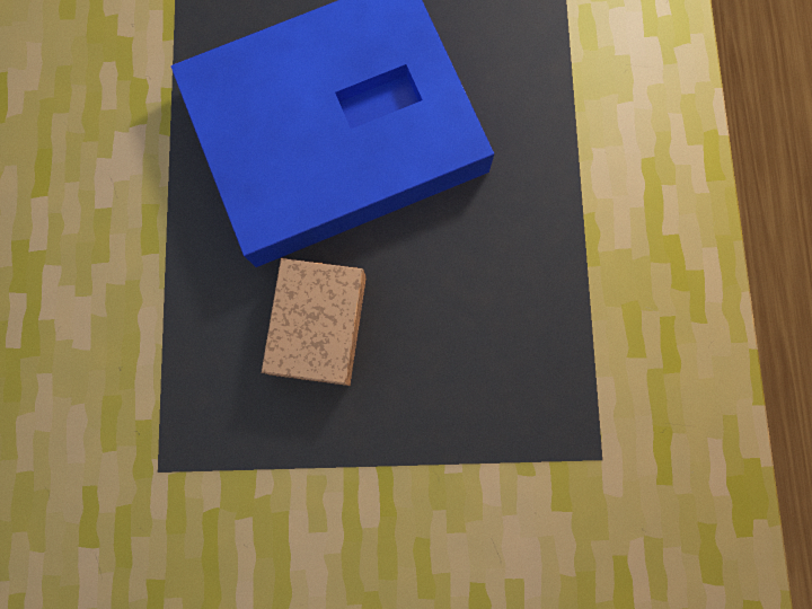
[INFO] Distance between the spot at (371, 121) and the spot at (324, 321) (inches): 5.5
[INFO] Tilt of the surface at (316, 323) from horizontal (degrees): 0
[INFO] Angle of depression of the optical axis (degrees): 80
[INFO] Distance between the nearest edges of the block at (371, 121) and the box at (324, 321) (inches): 0.4
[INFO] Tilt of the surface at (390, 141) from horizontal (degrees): 0
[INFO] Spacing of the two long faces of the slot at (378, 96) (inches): 1.2
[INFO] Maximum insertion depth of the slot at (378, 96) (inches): 0.6
